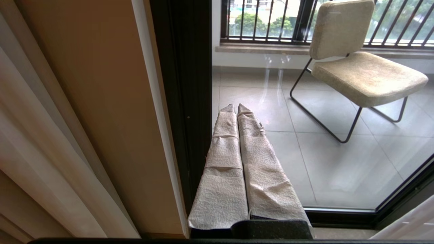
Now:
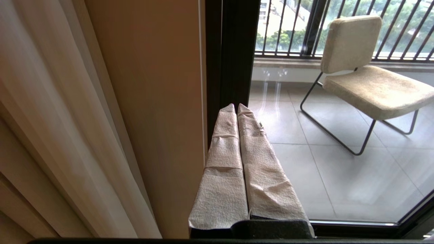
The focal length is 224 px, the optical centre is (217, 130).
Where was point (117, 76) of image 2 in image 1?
[59, 58]
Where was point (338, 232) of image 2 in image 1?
[317, 218]
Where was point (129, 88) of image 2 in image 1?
[73, 71]
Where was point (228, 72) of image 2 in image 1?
[187, 55]
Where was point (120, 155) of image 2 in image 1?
[67, 140]
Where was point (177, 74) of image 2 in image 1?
[120, 55]
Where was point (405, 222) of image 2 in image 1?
[382, 209]
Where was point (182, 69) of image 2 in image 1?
[125, 51]
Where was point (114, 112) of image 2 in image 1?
[59, 96]
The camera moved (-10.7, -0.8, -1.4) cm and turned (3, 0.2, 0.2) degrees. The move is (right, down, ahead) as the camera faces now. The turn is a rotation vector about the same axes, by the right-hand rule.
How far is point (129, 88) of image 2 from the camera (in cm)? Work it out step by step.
Same point in image 1: (73, 71)
Lens distortion: small
With the camera's turn undone = (73, 71) rotated by (-3, -0.2, -0.2) degrees = (73, 84)
Disparity in x = 73 - 129 = -56 px
Pixels from centre = 73 - 217 = -144 px
Depth = (focal length × move right - pixels from centre × move ahead) / disparity = (224 × (-10.7) - (-144) × (-1.4)) / (-56) = (-2396.8 - 201.6) / (-56) = -2598.4 / (-56) = 46.4 cm
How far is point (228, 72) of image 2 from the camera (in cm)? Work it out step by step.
Same point in image 1: (187, 55)
Lens distortion: small
With the camera's turn undone = (187, 55) rotated by (-3, -0.2, -0.2) degrees = (186, 68)
Disparity in x = 186 - 228 = -42 px
Pixels from centre = 186 - 217 = -31 px
Depth = (focal length × move right - pixels from centre × move ahead) / disparity = (224 × (-10.7) - (-31) × (-1.4)) / (-42) = (-2396.8 - 43.4) / (-42) = -2440.2 / (-42) = 58.1 cm
